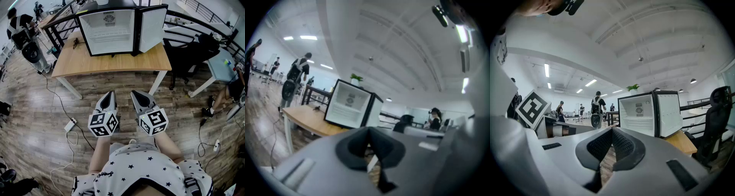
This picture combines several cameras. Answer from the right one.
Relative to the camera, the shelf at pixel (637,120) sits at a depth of 72 cm.
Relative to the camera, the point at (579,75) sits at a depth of 322 cm.
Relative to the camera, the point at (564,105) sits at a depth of 422 cm.
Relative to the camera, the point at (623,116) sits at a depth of 71 cm.
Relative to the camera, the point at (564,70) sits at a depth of 263 cm.
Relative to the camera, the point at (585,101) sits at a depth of 547 cm.
